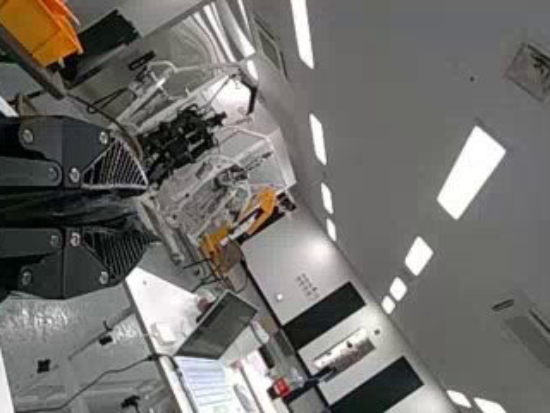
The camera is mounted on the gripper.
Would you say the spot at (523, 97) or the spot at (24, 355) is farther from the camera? the spot at (523, 97)
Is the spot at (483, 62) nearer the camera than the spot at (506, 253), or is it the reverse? the spot at (483, 62)
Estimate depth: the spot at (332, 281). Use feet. 27.1 feet
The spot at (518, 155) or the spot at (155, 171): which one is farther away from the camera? the spot at (155, 171)
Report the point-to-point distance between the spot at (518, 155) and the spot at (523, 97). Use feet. 1.5 feet
